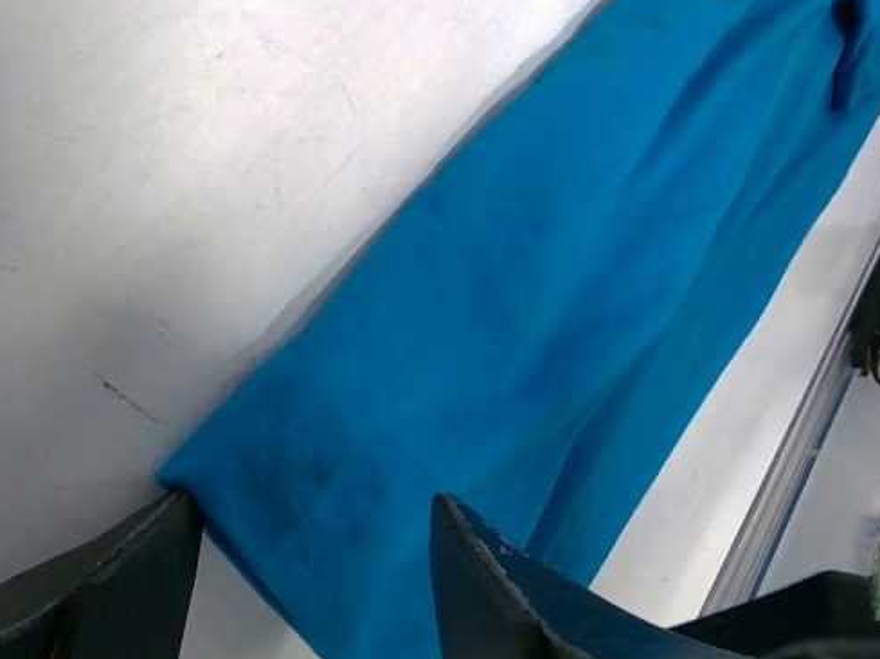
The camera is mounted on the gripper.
Lateral offset direction of the blue fabric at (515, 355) relative to the TCP: left or right?
Answer:
right
In gripper-forward terms, how far away is the blue fabric from the tips? In cm, please. No need to be exact. Leave out the unit.
Answer:
7
